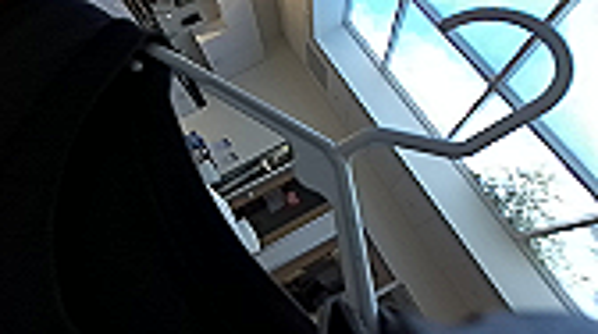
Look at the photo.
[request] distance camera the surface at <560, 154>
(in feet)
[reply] 7.9 ft.
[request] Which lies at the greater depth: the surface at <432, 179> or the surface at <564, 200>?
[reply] The surface at <432, 179> is farther.
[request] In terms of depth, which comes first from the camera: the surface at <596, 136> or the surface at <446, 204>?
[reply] That would be the surface at <596, 136>.
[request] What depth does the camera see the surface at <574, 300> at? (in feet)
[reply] About 10.2 ft.
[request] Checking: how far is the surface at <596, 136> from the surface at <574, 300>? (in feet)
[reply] approx 6.1 ft
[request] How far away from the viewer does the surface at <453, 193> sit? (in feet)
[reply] The camera is 11.7 ft from the surface at <453, 193>.
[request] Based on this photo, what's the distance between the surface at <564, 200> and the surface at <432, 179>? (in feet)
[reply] They're about 3.9 ft apart.
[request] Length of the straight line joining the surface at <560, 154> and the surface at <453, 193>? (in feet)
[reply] About 4.1 ft, straight-line.
